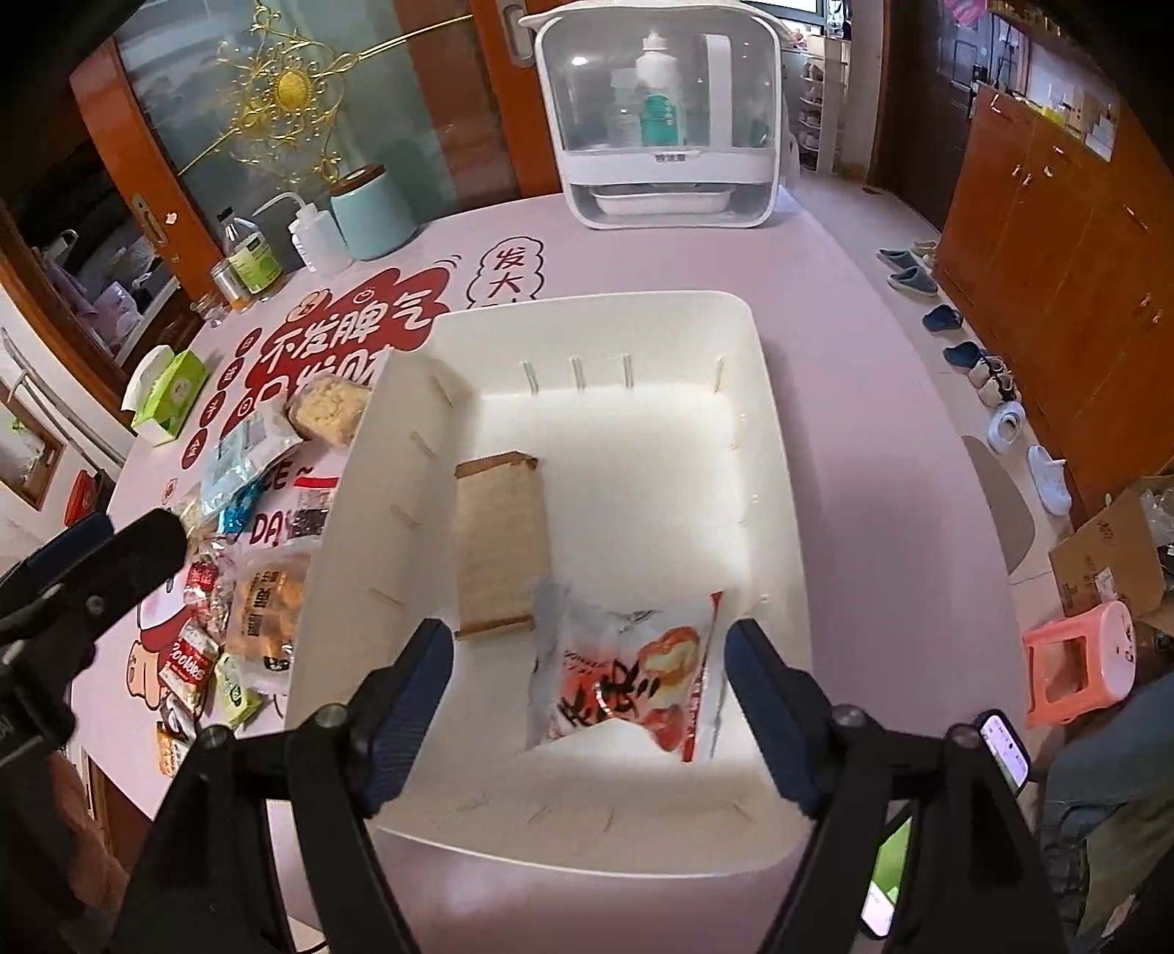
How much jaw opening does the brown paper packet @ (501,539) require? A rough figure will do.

6 cm

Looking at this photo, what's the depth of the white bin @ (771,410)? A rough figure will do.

21 cm

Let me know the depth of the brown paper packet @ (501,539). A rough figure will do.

28 cm

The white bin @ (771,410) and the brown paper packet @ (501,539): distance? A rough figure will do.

18 cm

